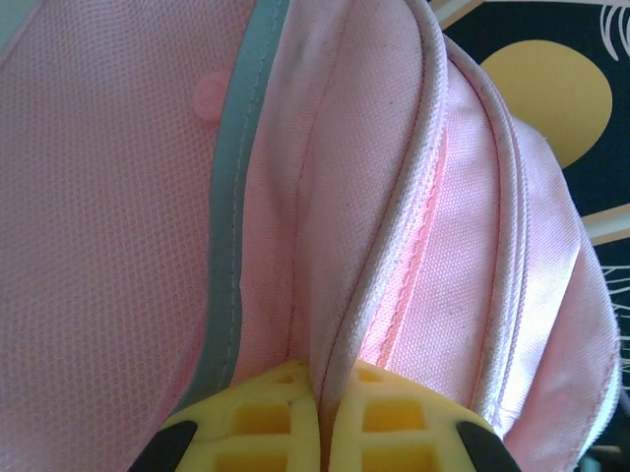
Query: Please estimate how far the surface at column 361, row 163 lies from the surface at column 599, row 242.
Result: 56.5cm
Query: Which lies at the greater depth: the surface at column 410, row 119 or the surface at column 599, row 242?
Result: the surface at column 599, row 242
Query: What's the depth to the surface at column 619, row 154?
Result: 47.3cm
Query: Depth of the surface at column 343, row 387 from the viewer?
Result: 7.4cm
